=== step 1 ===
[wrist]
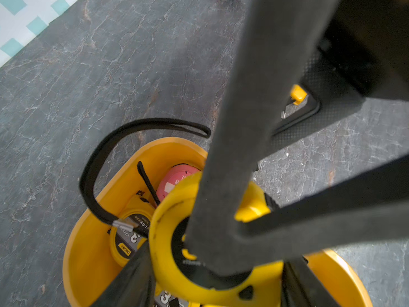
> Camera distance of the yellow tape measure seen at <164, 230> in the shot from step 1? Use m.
That's 0.075 meters.
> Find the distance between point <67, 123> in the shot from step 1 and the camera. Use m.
Somewhere near 0.295 meters.
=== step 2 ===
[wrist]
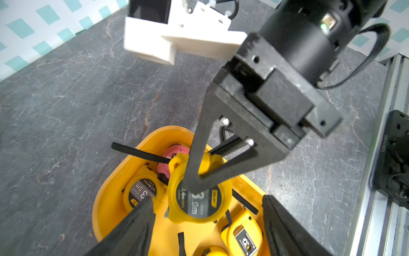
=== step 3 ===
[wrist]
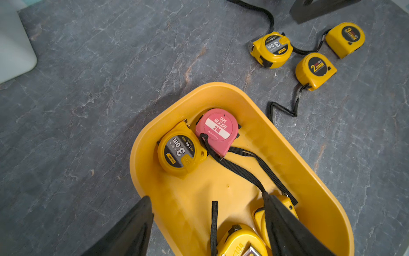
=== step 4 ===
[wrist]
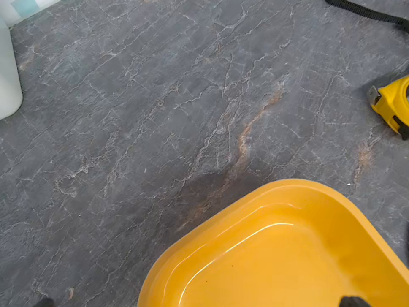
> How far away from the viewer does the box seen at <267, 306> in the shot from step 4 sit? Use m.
The depth is 0.226 meters.
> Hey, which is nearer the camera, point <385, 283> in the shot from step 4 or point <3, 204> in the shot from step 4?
Point <385, 283> in the shot from step 4 is in front.
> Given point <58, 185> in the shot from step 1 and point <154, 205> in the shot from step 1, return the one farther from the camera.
Farther: point <58, 185> in the shot from step 1
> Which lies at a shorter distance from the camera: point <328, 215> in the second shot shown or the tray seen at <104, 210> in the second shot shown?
The tray seen at <104, 210> in the second shot shown is nearer.
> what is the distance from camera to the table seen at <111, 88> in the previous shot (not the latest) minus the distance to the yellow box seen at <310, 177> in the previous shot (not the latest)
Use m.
It's 0.078 meters deeper.
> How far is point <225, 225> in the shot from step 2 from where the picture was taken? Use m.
The depth is 0.212 meters.
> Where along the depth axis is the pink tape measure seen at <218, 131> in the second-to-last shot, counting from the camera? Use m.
It's roughly 0.206 meters from the lens.
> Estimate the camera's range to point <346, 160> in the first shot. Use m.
Looks like 0.223 meters.
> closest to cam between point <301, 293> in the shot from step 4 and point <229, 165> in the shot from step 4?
Closer: point <301, 293> in the shot from step 4
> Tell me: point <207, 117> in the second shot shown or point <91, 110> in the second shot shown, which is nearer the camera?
Should be point <207, 117> in the second shot shown.
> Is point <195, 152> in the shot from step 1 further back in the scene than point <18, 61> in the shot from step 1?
No
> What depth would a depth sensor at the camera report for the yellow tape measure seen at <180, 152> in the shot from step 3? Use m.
Estimated at 0.187 meters.
